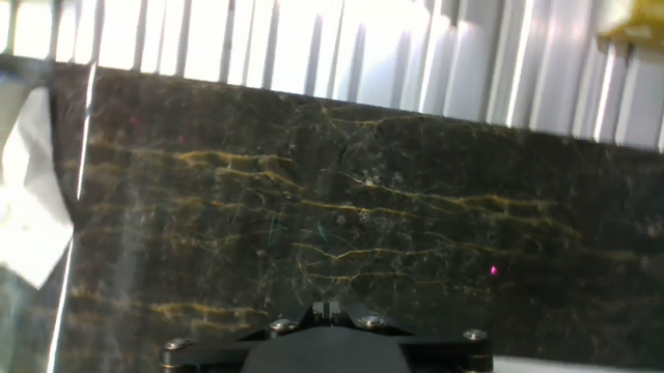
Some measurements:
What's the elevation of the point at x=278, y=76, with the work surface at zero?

Around 0.000 m

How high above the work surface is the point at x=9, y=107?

Around 0.029 m

